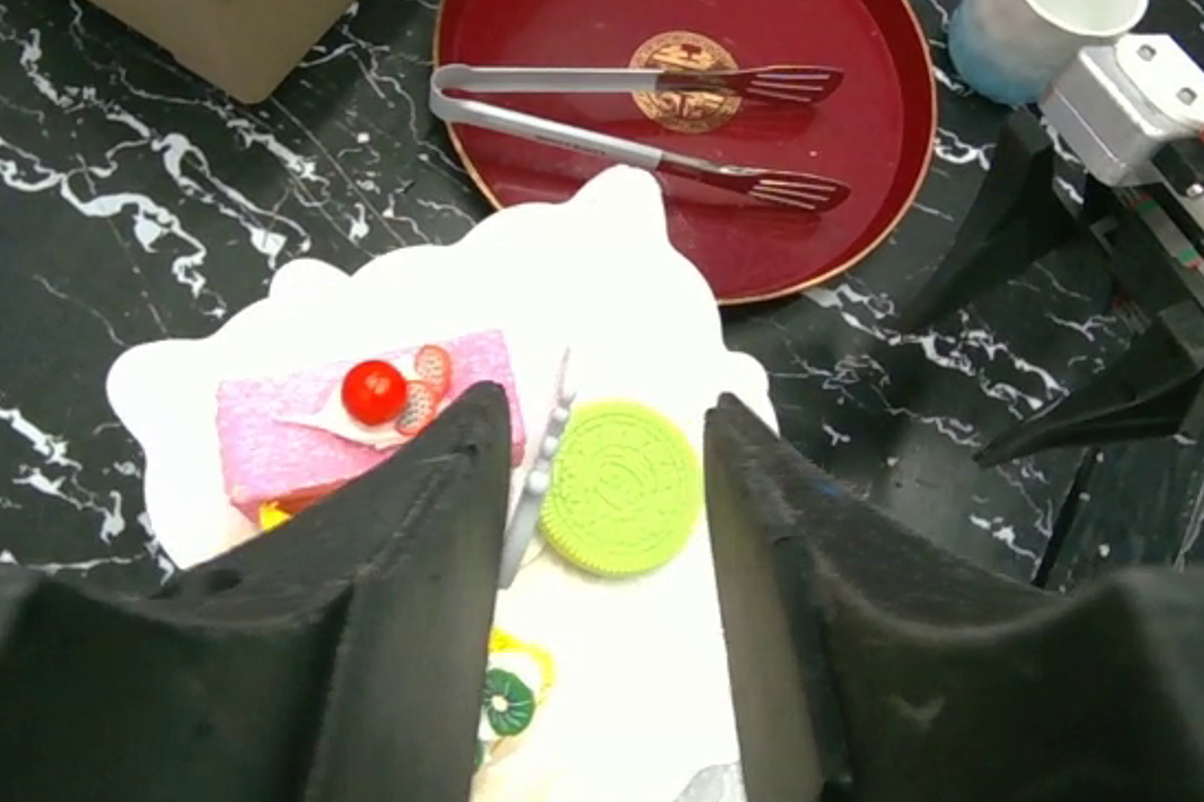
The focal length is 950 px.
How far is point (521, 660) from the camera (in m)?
0.217
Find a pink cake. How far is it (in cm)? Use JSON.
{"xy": [326, 409], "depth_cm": 19.6}
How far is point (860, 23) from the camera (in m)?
0.617
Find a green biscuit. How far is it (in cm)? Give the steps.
Pixel: (622, 486)
Edges: (604, 577), (646, 407)
Size in the image = √((646 − 604)² + (577 − 407)²) = 175 px
True size ≈ 4.3 cm
Distance = focal length × true size ÷ size in the image = 950 × 4.3 ÷ 175 = 23.3 cm
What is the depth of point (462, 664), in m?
0.107
